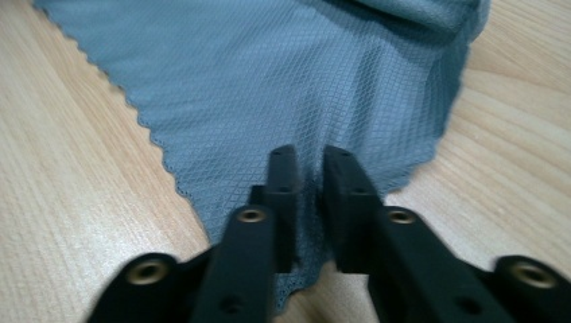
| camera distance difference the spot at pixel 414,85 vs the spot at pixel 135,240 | 24 mm. |
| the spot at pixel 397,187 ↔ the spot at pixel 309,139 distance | 35 mm. |
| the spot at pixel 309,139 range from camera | 109 mm. |
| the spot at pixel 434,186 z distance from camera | 114 mm. |
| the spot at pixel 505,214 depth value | 109 mm. |
